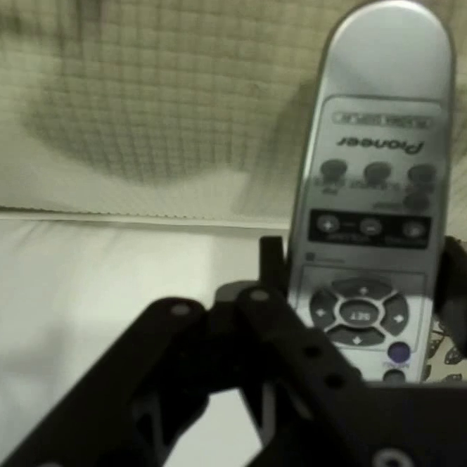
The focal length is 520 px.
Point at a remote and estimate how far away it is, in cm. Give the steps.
Location: (370, 211)
Endpoints: (301, 177), (446, 199)
Span in pixels = √((446 − 301)² + (199 − 177)²) = 147 px
Physical span ≈ 4.2 cm
Distance = focal length × physical span / span in pixels = 520 × 4.2 / 147 = 14.9 cm
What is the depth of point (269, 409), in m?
0.105
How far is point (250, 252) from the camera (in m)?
0.366
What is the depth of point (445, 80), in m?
0.143
